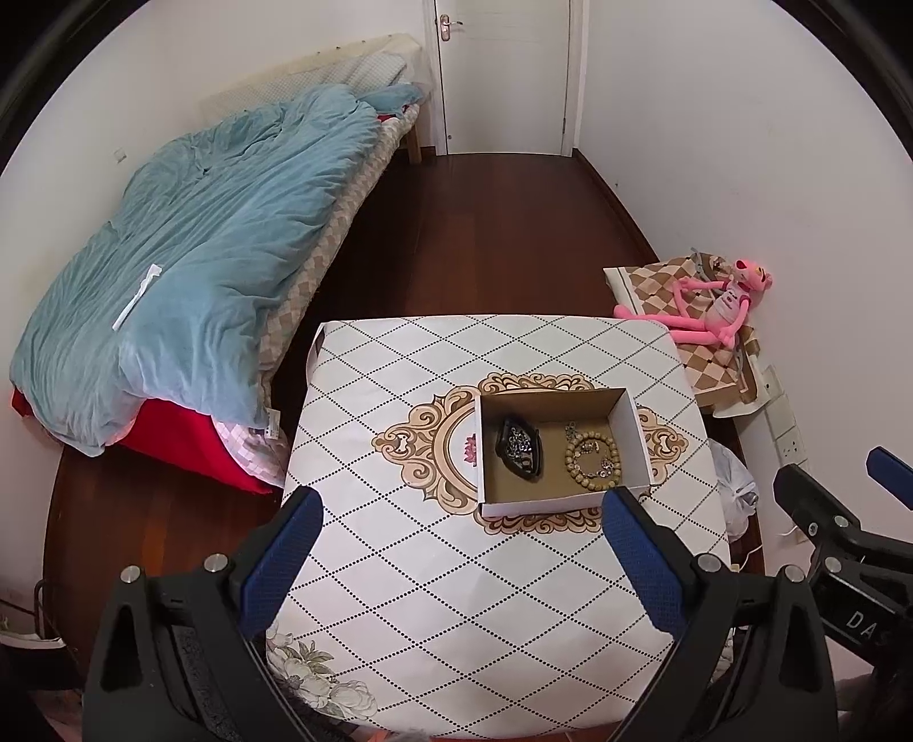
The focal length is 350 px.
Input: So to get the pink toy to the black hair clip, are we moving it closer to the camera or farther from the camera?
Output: closer
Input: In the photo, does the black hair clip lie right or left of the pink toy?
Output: left
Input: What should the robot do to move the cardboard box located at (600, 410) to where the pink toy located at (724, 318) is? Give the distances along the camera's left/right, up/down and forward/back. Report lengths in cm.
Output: 49.2 cm to the right; 20.4 cm up; 27.5 cm forward
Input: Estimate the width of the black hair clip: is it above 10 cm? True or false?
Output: false
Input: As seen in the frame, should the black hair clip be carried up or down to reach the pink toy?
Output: up
